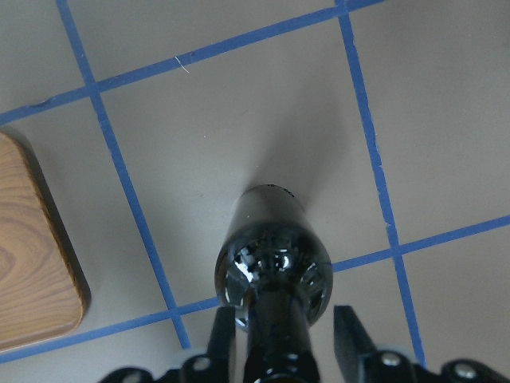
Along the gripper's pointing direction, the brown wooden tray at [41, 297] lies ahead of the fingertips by 8.8 in.
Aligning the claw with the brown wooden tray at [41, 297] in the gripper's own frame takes 9.4 in left and 3.1 in down.
